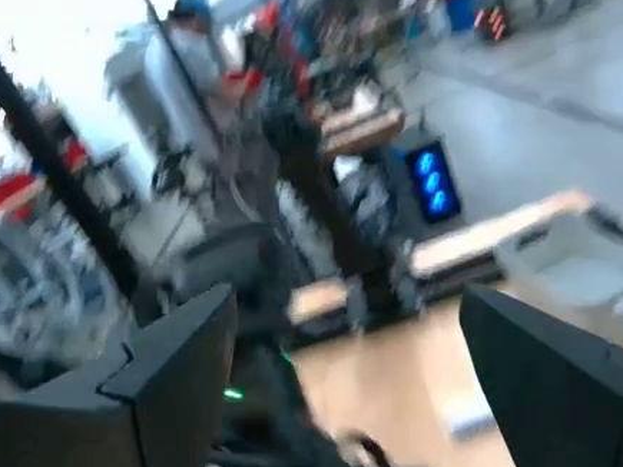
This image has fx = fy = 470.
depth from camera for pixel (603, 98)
about 3.26 metres

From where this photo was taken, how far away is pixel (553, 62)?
about 4.40 metres

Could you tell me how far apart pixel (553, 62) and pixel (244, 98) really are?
about 3.54 metres

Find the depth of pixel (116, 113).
about 5.29 metres

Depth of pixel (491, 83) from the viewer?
about 4.59 metres

